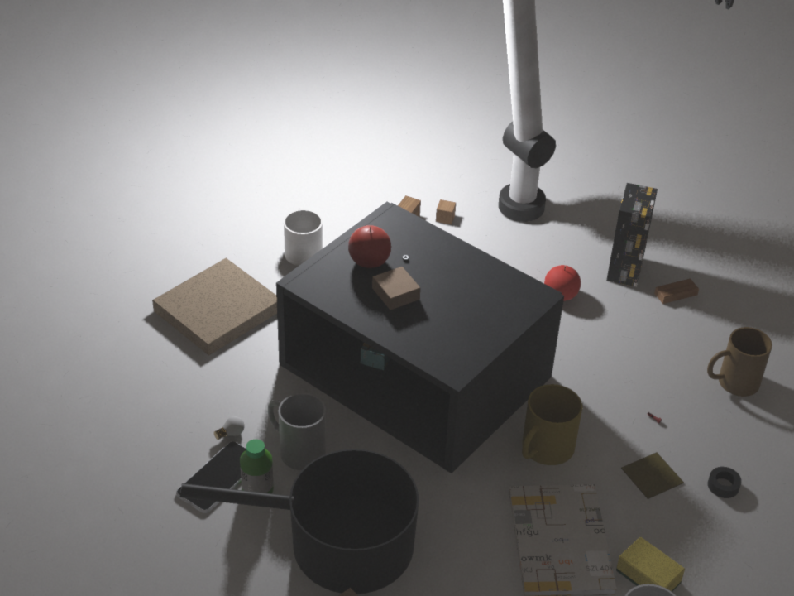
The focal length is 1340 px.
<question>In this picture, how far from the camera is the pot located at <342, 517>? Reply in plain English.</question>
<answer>The pot located at <342, 517> sits 219 cm from the camera.</answer>
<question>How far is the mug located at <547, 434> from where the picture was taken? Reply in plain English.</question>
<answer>Seen from the camera, the mug located at <547, 434> lies at a depth of 224 cm.</answer>
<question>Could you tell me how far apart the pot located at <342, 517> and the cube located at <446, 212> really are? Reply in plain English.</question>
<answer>The Euclidean distance from the pot located at <342, 517> to the cube located at <446, 212> measures 79 cm.</answer>
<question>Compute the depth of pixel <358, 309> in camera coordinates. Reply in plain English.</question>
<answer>The camera sees pixel <358, 309> at a depth of 227 cm.</answer>
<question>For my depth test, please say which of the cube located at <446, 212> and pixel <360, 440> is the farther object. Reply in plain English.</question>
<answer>Depth comparison of the cube located at <446, 212> and pixel <360, 440>: the farther is the cube located at <446, 212>.</answer>
